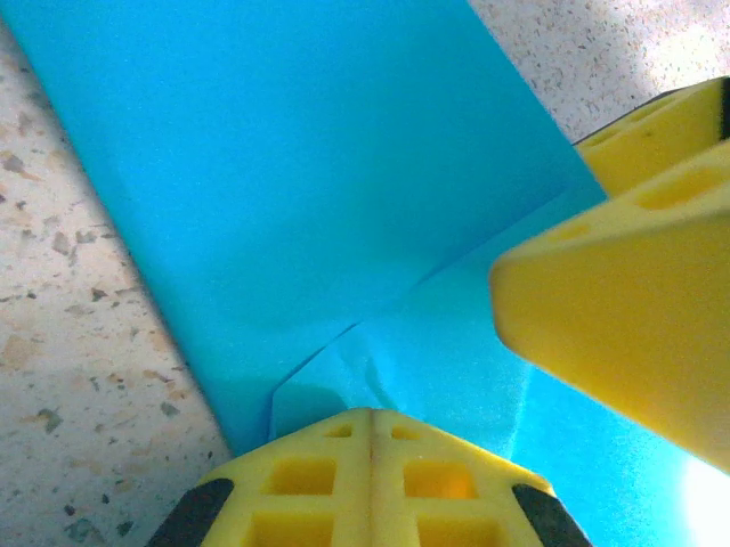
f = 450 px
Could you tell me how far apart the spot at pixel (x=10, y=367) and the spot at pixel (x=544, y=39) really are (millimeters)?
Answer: About 180 millimetres
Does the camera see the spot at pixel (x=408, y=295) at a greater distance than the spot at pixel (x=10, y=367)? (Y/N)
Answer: Y
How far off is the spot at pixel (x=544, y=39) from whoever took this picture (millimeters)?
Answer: About 159 millimetres
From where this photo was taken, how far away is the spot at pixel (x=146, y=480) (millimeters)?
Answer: About 74 millimetres
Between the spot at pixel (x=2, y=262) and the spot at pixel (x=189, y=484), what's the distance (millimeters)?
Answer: About 47 millimetres
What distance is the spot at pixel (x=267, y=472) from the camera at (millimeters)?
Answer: About 67 millimetres
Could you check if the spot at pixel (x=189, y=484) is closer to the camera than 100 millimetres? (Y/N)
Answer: Y
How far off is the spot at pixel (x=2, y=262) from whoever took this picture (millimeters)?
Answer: About 67 millimetres
